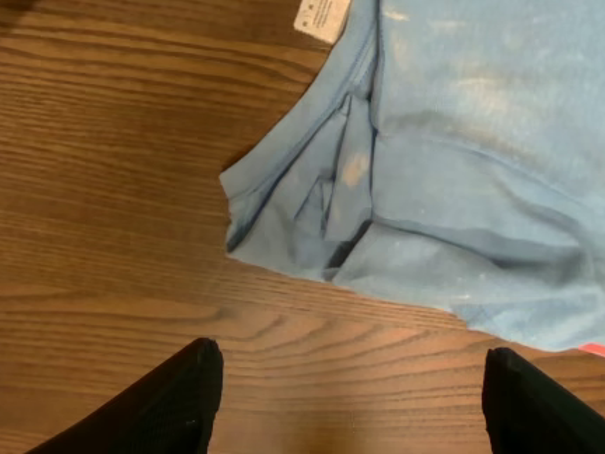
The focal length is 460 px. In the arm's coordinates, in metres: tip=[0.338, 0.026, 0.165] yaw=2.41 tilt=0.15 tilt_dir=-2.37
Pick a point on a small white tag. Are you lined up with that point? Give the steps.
Small white tag: pixel (321, 17)
Going straight down, the gripper lands at: (352, 170)
Offset right in the image: about -0.016 m
Offset up in the image: about 0.081 m
Image right, in the arm's axes = (cos(yaw), sin(yaw)) = (cos(2.41), sin(2.41)) = (-0.744, 0.668)
Image up, in the arm's axes = (-sin(yaw), cos(yaw)) = (-0.668, -0.744)
Move = offset right * image right + offset up * image up = -0.016 * (-0.744, 0.668) + 0.081 * (-0.668, -0.744) = (-0.042, -0.071) m
New position = tip + move = (0.338, 0.026) + (-0.042, -0.071) = (0.296, -0.045) m
Distance to move = sqrt((-0.042)^2 + (-0.071)^2) = 0.082 m
Lined up (within 0.02 m)? 0.082 >= 0.02, so no
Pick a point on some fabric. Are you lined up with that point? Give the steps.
Fabric: pixel (524, 171)
Going straight down, the gripper lands at: (352, 170)
Offset right in the image: about 0.099 m
Offset up in the image: about 0.000 m
Image right, in the arm's axes = (cos(yaw), sin(yaw)) = (cos(2.41), sin(2.41)) = (-0.744, 0.668)
Image up, in the arm's axes = (-sin(yaw), cos(yaw)) = (-0.668, -0.744)
Move = offset right * image right + offset up * image up = 0.099 * (-0.744, 0.668) + 0.000 * (-0.668, -0.744) = (-0.074, 0.066) m
New position = tip + move = (0.338, 0.026) + (-0.074, 0.066) = (0.264, 0.092) m
Distance to move = sqrt((-0.074)^2 + 0.066^2) = 0.099 m
Lined up (within 0.02 m)? 0.099 >= 0.02, so no
